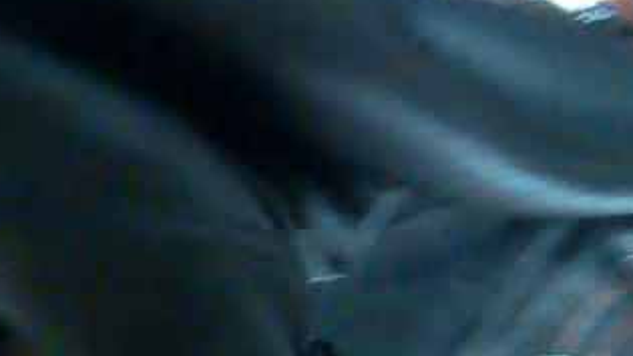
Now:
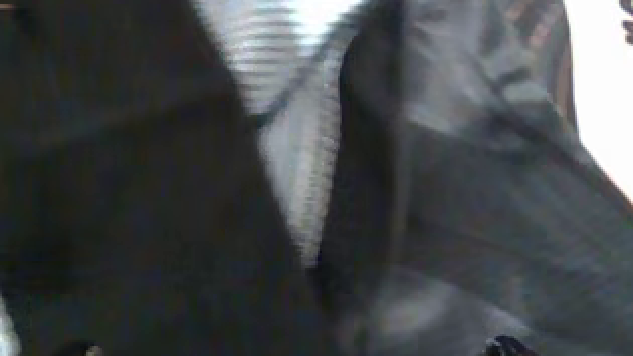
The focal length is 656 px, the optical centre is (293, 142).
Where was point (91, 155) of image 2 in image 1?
out of view
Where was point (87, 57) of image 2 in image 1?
out of view
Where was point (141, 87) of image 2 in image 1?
out of view
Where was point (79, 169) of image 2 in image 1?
out of view
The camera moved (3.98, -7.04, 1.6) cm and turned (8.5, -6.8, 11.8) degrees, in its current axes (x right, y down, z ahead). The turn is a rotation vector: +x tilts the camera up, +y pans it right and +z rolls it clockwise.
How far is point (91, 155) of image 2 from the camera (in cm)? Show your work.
Same point in image 1: out of view, so can't triangulate
Estimated depth ≈ 12.2 cm
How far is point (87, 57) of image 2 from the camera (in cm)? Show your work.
Same point in image 1: out of view, so can't triangulate
Estimated depth ≈ 12.3 cm
